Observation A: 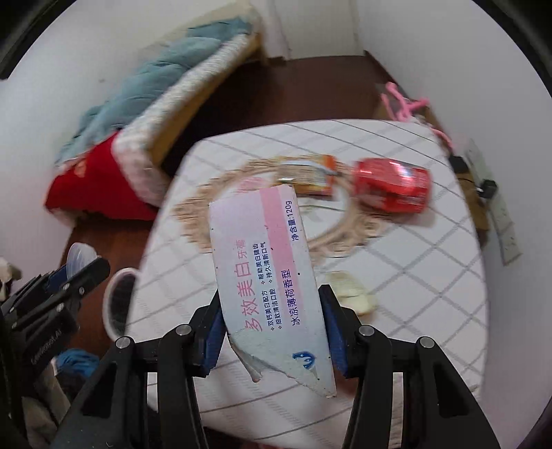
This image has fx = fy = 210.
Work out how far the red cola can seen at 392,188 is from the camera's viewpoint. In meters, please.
0.221
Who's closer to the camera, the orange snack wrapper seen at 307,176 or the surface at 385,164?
surface at 385,164
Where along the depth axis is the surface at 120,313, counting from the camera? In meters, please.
0.561
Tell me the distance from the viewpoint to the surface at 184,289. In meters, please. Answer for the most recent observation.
0.285
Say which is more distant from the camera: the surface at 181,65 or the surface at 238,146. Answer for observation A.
surface at 181,65
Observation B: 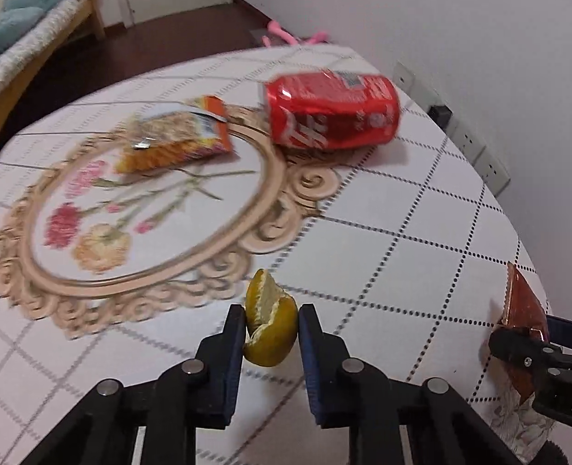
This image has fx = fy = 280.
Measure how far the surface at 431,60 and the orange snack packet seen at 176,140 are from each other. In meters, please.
0.618
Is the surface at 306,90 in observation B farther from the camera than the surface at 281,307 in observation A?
yes
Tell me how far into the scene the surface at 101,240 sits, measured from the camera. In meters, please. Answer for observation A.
1.103
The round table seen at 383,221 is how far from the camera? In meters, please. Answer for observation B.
0.209
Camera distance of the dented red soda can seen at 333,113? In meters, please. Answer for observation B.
0.197
